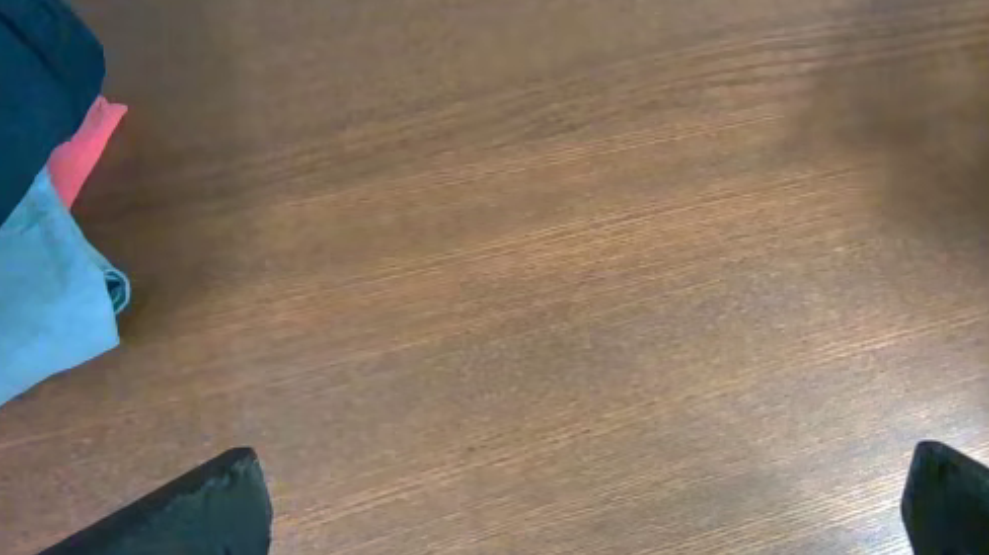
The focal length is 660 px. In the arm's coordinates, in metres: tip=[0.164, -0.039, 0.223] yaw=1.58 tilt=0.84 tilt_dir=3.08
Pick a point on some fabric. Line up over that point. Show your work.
Fabric: pixel (33, 304)
Where the gripper would land: (551, 500)
Error right in the picture ≈ -0.217 m
Error up in the picture ≈ 0.073 m
Picture right, in the arm's axes = (cos(yaw), sin(yaw)) = (cos(1.58), sin(1.58)) = (-0.009, 1.000)
Picture up, in the arm's axes = (-sin(yaw), cos(yaw)) = (-1.000, -0.009)
Move = error right · picture right + error up · picture up = -0.217 · (-0.009, 1.000) + 0.073 · (-1.000, -0.009) = (-0.071, -0.218) m
New position = tip + move = (0.164, -0.039) + (-0.071, -0.218) = (0.093, -0.257) m
Length of the move = √((-0.071)² + (-0.218)²) = 0.229 m
Lined up before the move (within 0.02 m)? 0.229 ≥ 0.02, so no
